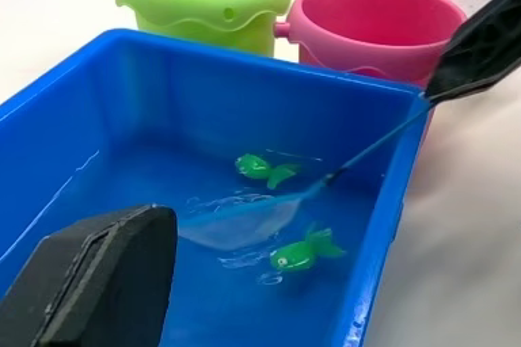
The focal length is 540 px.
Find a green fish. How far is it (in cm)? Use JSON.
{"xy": [253, 167], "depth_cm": 30.5}
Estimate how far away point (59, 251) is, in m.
0.067
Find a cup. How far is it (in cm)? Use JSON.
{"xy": [228, 4], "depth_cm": 30.9}
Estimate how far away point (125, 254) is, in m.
0.069
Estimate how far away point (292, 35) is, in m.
0.305
